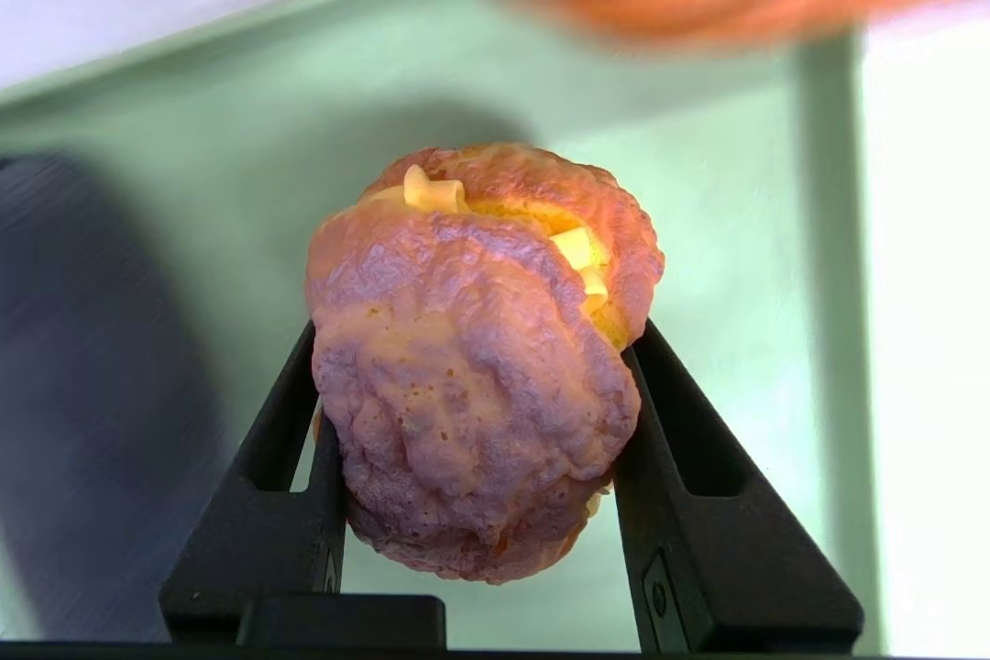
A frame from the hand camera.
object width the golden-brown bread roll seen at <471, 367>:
5.0 centimeters
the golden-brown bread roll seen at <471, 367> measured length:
7.7 centimeters
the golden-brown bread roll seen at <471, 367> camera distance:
8.8 centimeters
